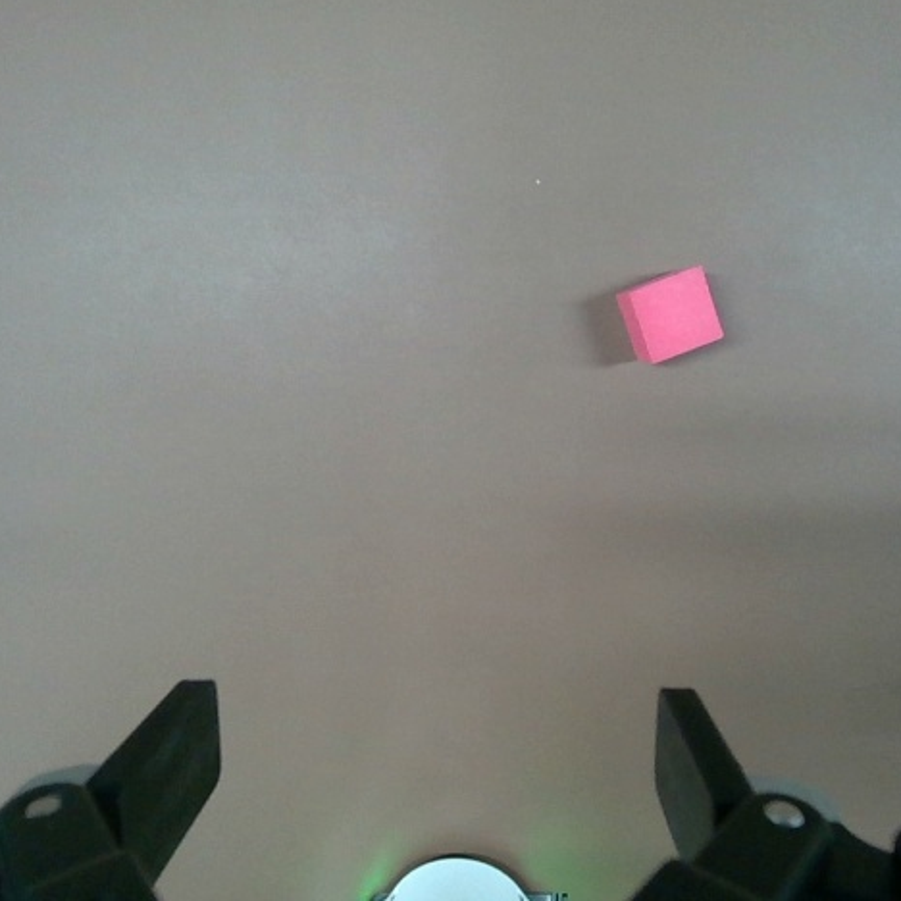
> Which lateral direction should the pink cube seen at (669, 312) be displaced in so that it is horizontally centred in the frame, the camera remaining stationary?
left
> Is the pink cube seen at (669, 312) thinner than 9.8 centimetres across?
yes
